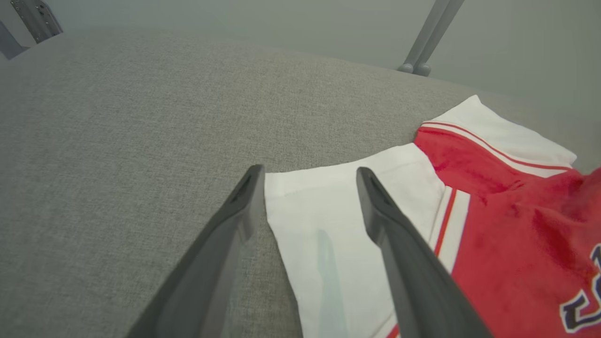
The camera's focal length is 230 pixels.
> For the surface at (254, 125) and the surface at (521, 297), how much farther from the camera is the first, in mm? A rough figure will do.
71 millimetres
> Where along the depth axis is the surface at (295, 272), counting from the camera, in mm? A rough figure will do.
134 millimetres
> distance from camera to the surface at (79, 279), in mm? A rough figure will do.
117 millimetres
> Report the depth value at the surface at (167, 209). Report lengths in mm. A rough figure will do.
144 millimetres
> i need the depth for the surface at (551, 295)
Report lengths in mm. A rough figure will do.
127 millimetres
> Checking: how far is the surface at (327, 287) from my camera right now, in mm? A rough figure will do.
131 millimetres
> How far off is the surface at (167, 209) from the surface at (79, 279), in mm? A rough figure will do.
55 millimetres
